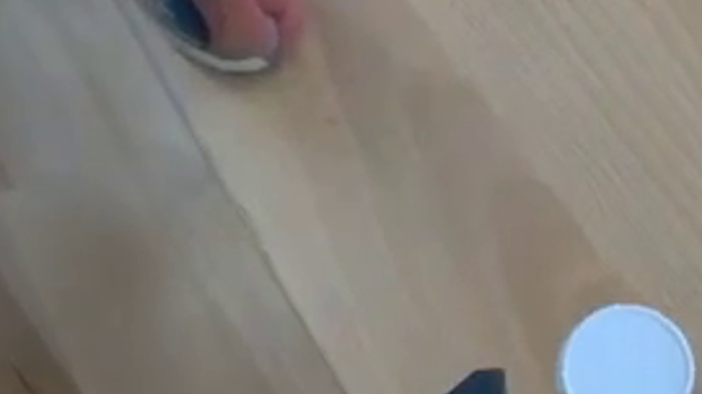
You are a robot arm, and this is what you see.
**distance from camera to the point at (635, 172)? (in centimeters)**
23.6

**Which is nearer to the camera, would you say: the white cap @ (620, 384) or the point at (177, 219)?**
white cap @ (620, 384)

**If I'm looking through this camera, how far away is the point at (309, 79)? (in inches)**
10.8

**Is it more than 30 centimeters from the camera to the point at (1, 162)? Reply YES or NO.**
YES

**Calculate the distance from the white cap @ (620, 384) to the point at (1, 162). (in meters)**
0.395

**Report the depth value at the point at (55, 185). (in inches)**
18.2

